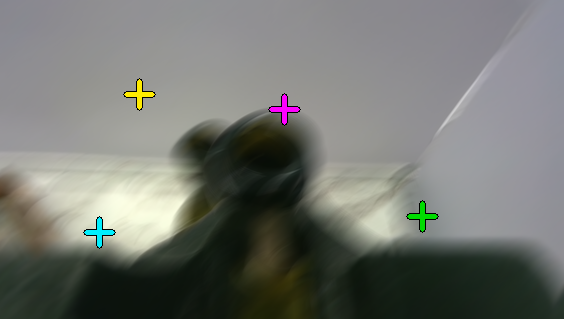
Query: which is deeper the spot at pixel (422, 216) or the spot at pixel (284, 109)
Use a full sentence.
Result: Looking at the spot at pixel (422, 216) and the spot at pixel (284, 109), the one further back is the spot at pixel (422, 216).
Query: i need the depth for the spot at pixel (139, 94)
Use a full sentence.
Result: Looking through the camera, the spot at pixel (139, 94) is about 38.5 centimetres away.
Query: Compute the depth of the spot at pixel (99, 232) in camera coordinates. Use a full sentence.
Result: From the viewpoint of this photo, the spot at pixel (99, 232) is 43.8 centimetres away.
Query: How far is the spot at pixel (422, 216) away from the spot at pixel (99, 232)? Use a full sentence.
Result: The direct distance between the spot at pixel (422, 216) and the spot at pixel (99, 232) works out to 52.3 centimetres.
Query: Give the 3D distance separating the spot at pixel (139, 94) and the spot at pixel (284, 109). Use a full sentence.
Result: The distance separating the spot at pixel (139, 94) and the spot at pixel (284, 109) is roughly 19.7 centimetres.
